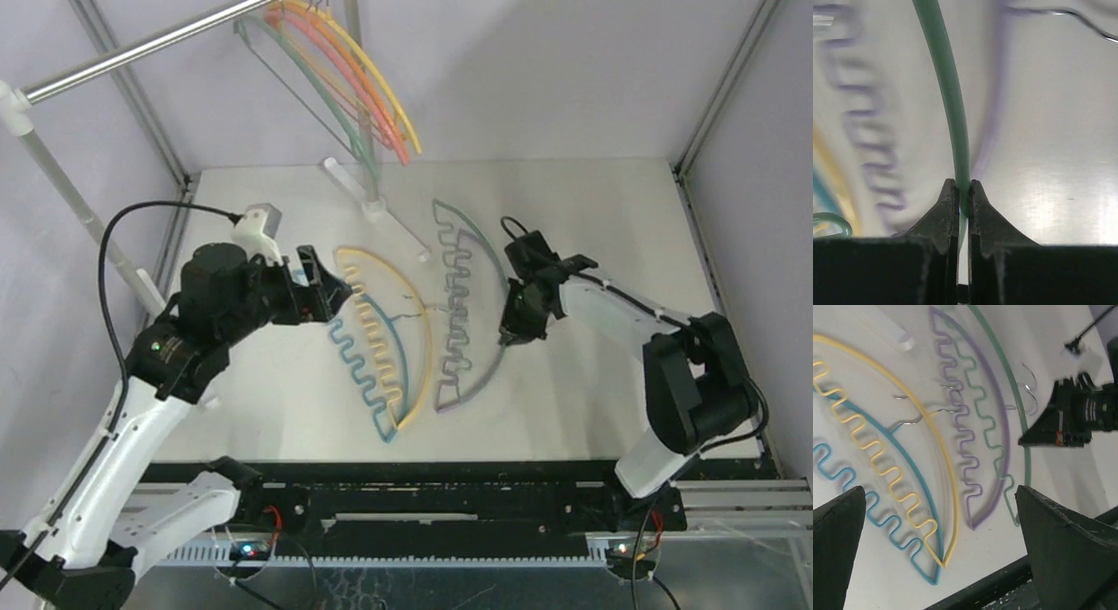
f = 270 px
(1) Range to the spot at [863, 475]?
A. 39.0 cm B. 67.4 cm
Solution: A
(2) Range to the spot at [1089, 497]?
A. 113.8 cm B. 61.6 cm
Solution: B
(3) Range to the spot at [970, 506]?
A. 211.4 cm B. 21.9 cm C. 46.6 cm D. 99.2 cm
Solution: C
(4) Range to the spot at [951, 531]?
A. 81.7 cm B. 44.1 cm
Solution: B
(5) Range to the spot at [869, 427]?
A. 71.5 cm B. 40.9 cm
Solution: B
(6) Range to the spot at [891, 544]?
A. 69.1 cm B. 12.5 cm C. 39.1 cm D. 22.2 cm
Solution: C
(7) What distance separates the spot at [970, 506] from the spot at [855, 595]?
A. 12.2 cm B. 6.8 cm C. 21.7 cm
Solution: C
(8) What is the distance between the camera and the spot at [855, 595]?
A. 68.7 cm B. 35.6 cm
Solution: B
